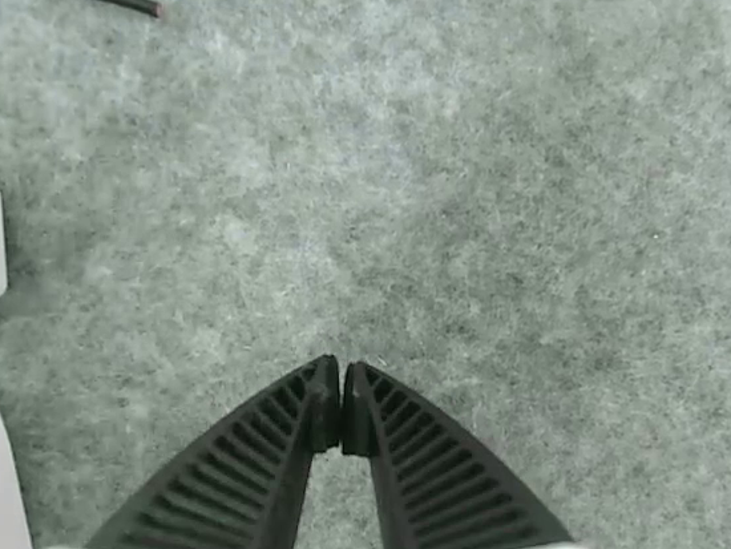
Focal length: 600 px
I need to know: is the surface at 279,323 nearer the camera than the surface at 400,536 is?
Answer: No.
i need the depth for the surface at 89,59
Use cm.
Answer: 16.1
Tell me the distance between the surface at 16,141 and the surface at 185,107. Use cm.
Answer: 4.4
camera to the surface at 185,107 distance pls
Use cm.
Answer: 16.0
